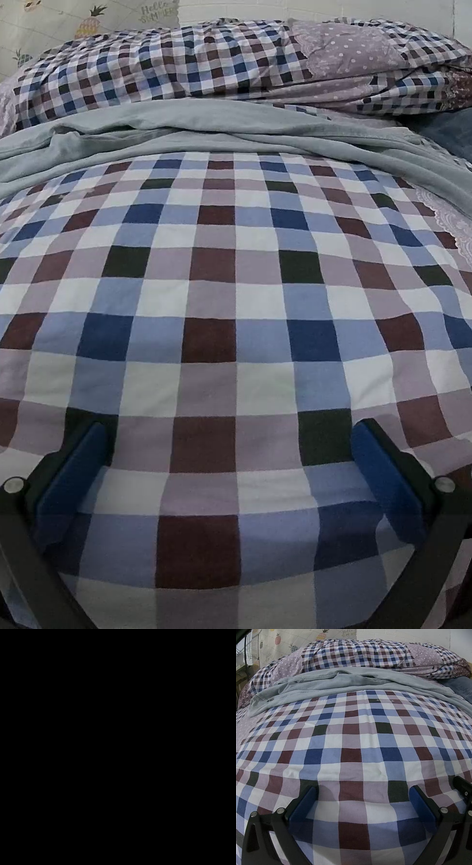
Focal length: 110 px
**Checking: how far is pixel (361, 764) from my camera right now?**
That's 12 centimeters.

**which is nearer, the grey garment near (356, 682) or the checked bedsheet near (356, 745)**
Going with the checked bedsheet.

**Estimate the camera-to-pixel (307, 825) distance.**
Roughly 7 centimeters.

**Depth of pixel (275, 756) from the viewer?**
Maybe 14 centimeters.

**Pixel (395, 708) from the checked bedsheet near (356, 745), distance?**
Around 13 centimeters, point to point.

